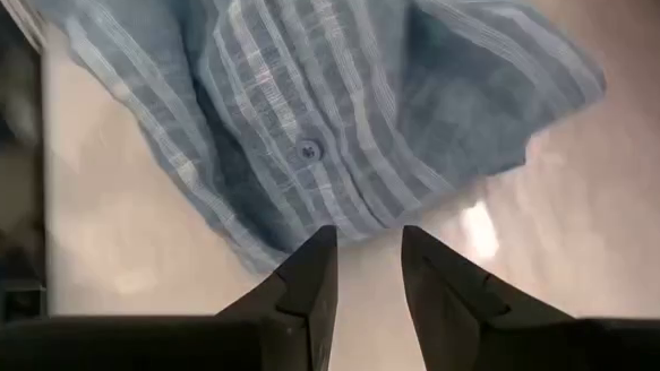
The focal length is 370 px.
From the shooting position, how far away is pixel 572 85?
186 millimetres

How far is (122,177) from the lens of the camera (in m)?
0.382

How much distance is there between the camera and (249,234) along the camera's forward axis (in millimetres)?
235

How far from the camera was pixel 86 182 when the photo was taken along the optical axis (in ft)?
1.276

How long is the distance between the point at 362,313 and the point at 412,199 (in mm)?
137

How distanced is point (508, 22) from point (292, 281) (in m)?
0.178

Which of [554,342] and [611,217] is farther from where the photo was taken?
[611,217]

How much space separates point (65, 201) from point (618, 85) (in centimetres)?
54.3

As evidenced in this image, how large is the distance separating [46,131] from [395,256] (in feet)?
1.337

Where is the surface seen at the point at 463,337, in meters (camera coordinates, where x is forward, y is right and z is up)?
(0.065, 0.024, -0.027)

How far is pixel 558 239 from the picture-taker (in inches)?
11.44

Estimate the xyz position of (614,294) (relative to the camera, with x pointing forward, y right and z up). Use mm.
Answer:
(275, 216, -83)

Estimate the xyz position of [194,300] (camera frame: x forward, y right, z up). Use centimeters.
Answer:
(34.0, -12.5, -10.6)

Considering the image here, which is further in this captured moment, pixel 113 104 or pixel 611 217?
pixel 113 104

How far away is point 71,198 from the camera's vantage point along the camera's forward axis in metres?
0.388

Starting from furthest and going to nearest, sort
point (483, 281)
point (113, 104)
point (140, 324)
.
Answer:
point (113, 104) > point (483, 281) > point (140, 324)

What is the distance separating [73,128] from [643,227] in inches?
21.77

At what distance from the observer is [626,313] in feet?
0.890

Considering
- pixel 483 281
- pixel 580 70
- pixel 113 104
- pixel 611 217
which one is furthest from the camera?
pixel 113 104

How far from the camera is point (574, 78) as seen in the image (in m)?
0.185

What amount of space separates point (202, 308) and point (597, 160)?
0.364 meters

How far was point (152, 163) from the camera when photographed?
14.92 inches

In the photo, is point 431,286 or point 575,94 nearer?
point 431,286
